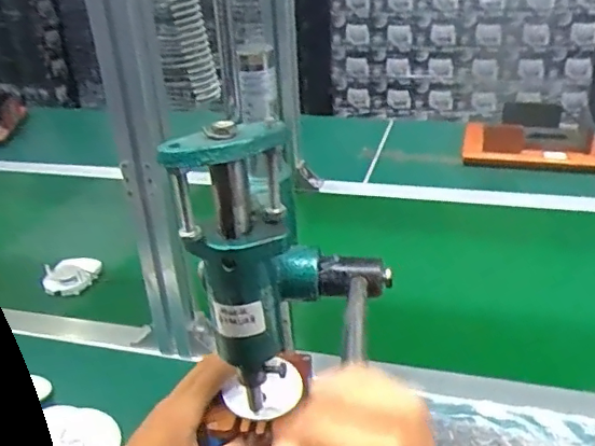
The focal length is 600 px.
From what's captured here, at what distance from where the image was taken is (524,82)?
2058mm

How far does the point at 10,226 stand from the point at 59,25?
4.913 feet

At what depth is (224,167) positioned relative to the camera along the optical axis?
33.7 centimetres

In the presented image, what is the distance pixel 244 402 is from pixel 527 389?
30.7cm

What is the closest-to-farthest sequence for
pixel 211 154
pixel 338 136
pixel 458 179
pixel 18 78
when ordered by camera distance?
pixel 211 154 < pixel 458 179 < pixel 338 136 < pixel 18 78

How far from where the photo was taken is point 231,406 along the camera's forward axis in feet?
1.493

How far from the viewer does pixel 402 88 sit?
2.084m

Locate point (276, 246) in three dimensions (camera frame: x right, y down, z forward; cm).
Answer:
(-1.3, 1.4, 36.5)

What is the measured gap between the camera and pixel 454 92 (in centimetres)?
208.3

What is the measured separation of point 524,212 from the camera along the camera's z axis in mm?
904

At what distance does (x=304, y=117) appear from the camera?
123.4 cm

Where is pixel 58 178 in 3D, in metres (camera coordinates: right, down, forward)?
(-0.438, -0.082, 1.104)

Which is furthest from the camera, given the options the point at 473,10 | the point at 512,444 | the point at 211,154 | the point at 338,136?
the point at 473,10

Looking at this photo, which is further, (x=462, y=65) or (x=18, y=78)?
(x=18, y=78)

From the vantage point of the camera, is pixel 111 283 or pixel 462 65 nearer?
pixel 111 283

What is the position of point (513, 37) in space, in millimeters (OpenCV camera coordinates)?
(708, -610, 1974)

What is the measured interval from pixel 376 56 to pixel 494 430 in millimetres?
1653

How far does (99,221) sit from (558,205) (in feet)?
2.566

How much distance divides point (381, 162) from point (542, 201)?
0.279m

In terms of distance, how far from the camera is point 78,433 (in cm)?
56.2

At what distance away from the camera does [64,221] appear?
1.104m

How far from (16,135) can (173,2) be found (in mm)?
667

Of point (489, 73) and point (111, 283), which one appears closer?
point (111, 283)
